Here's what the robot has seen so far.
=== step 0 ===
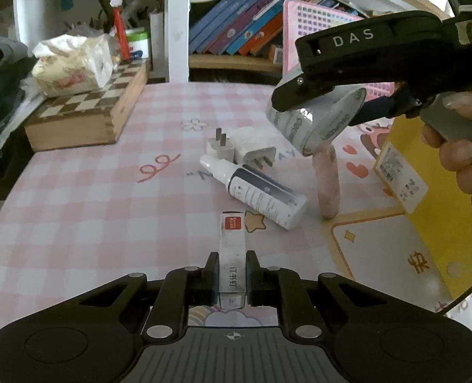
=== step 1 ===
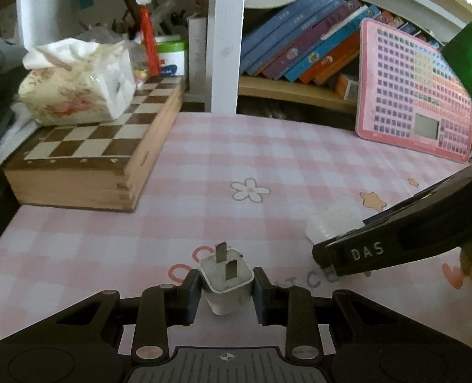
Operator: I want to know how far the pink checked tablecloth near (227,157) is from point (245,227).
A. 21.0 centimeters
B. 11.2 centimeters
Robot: B. 11.2 centimeters
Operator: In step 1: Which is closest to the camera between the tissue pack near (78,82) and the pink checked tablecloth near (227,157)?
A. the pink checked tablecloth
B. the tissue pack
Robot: B. the tissue pack
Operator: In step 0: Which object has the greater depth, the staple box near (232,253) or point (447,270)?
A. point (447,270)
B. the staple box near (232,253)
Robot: A. point (447,270)
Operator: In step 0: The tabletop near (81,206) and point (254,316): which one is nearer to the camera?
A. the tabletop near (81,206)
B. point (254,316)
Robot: B. point (254,316)
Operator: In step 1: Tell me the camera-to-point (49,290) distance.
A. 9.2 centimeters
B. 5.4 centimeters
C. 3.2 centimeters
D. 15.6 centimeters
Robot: D. 15.6 centimeters
